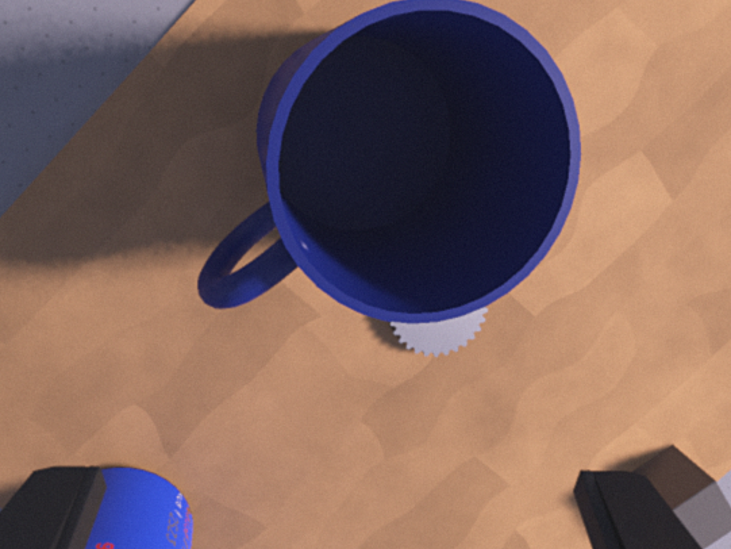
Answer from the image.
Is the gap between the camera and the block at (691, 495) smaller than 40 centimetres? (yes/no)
Yes
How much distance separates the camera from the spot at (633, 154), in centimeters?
I'd say 29.7 centimetres.
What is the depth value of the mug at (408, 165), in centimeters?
Estimated at 27.5 centimetres.
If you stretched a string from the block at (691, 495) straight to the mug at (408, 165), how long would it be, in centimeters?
It's about 21.4 centimetres.
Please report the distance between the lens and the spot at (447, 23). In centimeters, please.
About 18.1 centimetres from the camera.
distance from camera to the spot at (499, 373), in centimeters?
That's 31.8 centimetres.
